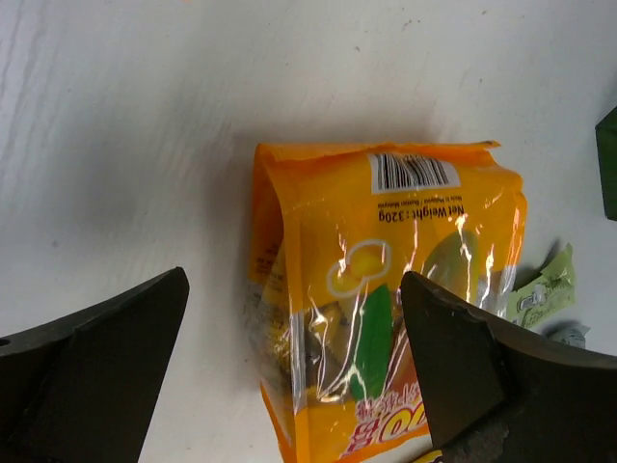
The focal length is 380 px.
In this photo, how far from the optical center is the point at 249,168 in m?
0.187

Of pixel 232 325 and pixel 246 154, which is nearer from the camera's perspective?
pixel 246 154

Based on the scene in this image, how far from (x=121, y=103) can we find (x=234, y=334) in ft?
0.431

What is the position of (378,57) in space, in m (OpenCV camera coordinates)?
(0.037, -0.095, 0.197)

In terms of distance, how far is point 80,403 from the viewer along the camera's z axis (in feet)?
0.269

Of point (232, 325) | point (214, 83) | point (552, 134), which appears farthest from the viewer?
point (552, 134)

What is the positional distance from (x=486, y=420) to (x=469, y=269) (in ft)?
0.368

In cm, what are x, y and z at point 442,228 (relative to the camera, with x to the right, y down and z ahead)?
(6.3, -0.4, 17.6)

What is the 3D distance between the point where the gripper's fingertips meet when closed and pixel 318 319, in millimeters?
27

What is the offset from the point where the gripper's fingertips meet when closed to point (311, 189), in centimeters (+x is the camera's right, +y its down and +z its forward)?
(0.8, -3.6, 0.5)

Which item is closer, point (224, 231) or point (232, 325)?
point (224, 231)

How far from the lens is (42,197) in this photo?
0.499 ft

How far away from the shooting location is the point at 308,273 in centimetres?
15.8

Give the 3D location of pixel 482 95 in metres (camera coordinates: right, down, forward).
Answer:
(0.111, -0.091, 0.239)

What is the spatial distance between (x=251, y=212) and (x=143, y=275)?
0.199 feet

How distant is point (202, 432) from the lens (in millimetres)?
230

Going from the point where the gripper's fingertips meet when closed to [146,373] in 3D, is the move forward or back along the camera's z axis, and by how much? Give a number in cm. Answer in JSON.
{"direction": "back", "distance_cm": 3.5}

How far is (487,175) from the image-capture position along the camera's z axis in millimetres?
185

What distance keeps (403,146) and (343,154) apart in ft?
0.126

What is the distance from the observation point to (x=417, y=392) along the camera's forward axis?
19.2cm

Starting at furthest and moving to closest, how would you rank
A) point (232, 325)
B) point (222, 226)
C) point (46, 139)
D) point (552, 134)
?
point (552, 134) → point (232, 325) → point (222, 226) → point (46, 139)

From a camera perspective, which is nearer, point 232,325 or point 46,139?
point 46,139

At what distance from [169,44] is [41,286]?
11.7 cm

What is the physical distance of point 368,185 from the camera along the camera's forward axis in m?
0.169

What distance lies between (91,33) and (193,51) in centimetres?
3.8

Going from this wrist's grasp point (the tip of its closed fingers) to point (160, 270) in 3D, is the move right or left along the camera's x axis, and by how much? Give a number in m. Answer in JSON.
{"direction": "left", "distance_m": 0.066}

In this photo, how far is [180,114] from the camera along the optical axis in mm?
165
